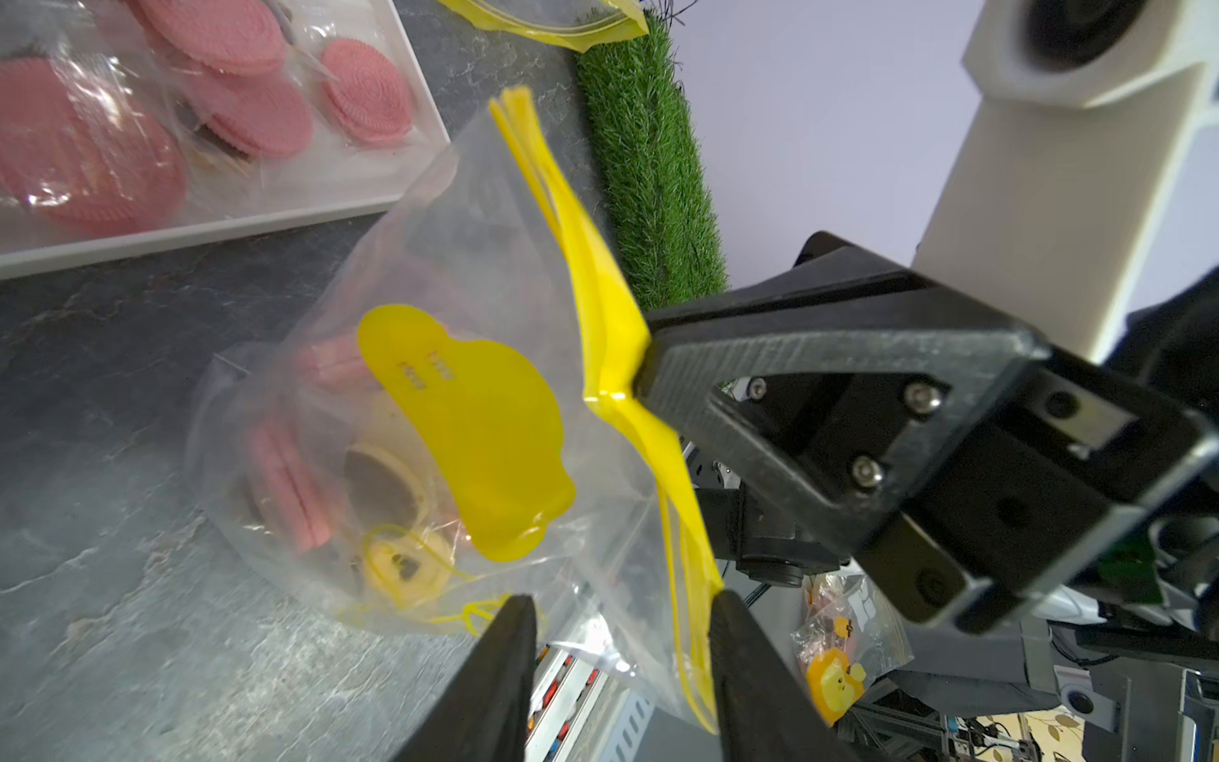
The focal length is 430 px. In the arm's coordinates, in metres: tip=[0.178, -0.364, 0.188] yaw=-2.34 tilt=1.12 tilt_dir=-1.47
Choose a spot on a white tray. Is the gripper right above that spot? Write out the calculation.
White tray: at (332, 183)
Spot straight below the gripper: (317, 565)
Error right in the picture: about -0.028 m (measured in the arm's xy plane; from this camera angle, the point appears right of the landing spot)
Error up in the picture: about 0.165 m
Picture right, in the arm's axes = (cos(yaw), sin(yaw)) = (cos(-2.34), sin(-2.34)) = (-0.696, -0.718)
Picture up, in the arm's axes = (-sin(yaw), cos(yaw)) = (0.718, -0.696)
Move = error right * picture right + error up * picture up = -0.028 * (-0.696, -0.718) + 0.165 * (0.718, -0.696) = (0.138, -0.095) m
Goal = tip + move = (0.178, -0.364) + (0.138, -0.095) = (0.316, -0.459) m
Distance to move = sqrt(0.138^2 + (-0.095)^2) = 0.168 m
Lined up (within 0.02 m)? 0.168 >= 0.02, so no
